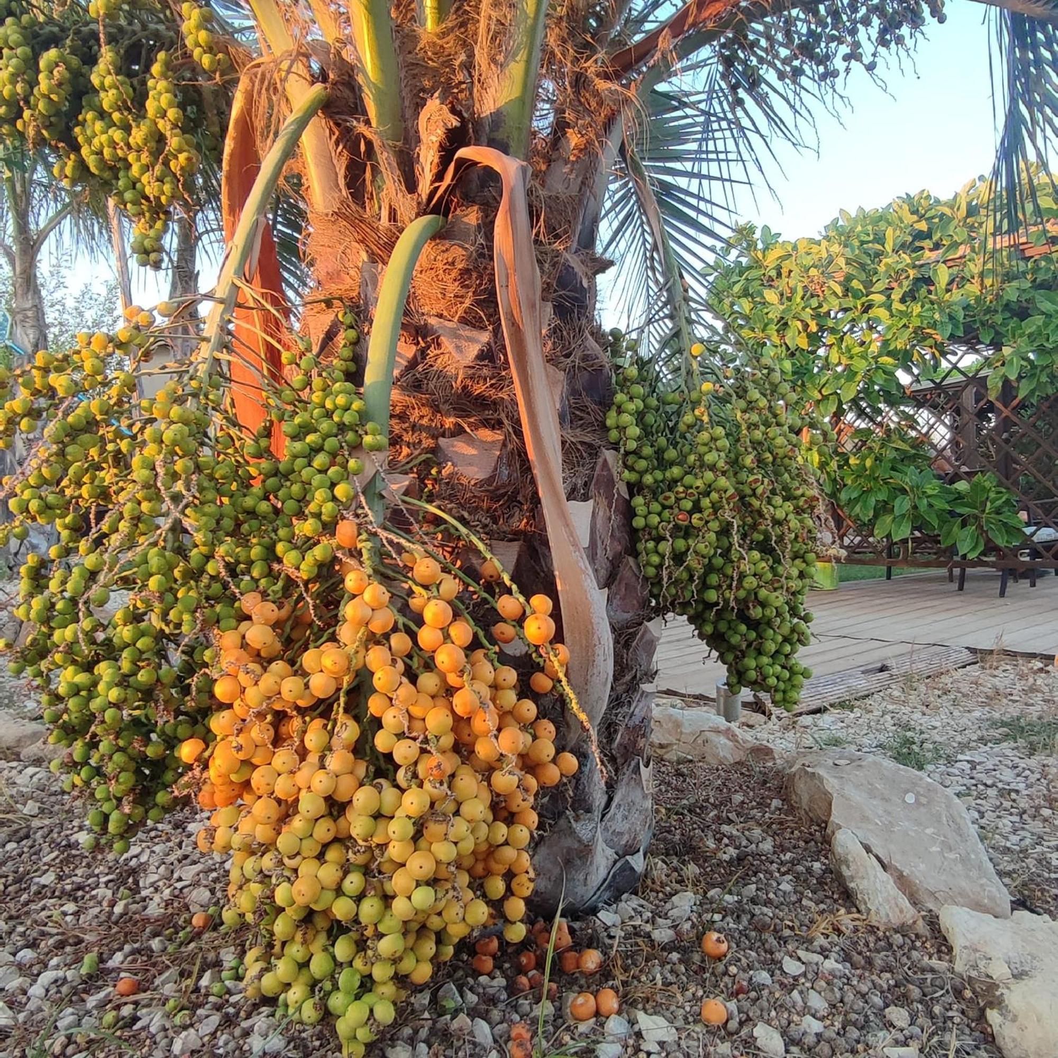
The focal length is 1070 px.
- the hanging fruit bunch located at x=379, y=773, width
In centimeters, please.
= 32
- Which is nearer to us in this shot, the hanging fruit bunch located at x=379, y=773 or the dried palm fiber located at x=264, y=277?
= hanging fruit bunch
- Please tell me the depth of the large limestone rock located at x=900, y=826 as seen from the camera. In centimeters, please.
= 148
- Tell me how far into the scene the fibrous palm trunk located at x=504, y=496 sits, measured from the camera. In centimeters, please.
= 125
